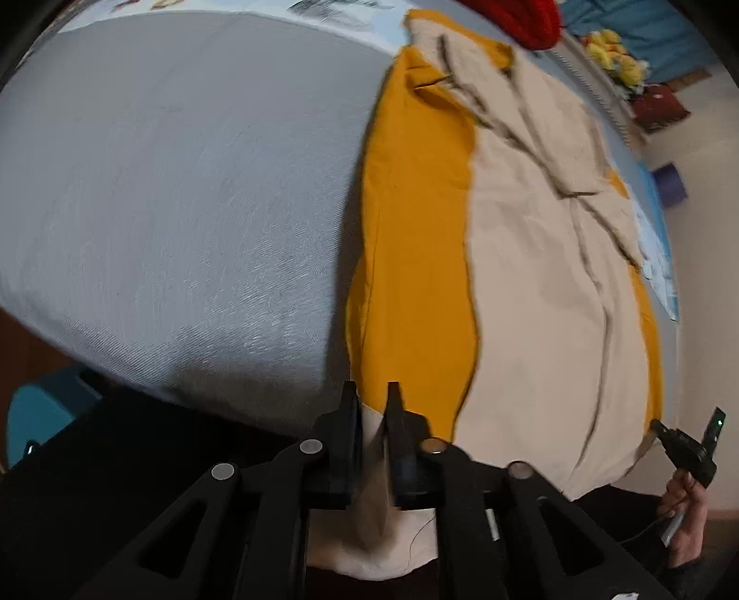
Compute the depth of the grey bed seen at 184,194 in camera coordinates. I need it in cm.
~15.5 centimeters.

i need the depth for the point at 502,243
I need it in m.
~0.224 meters.

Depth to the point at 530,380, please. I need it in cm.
~20.7 centimeters.

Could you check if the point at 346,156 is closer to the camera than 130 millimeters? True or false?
False.

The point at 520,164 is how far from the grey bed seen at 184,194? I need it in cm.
~32.7 centimeters.

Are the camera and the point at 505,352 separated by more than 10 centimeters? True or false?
True.

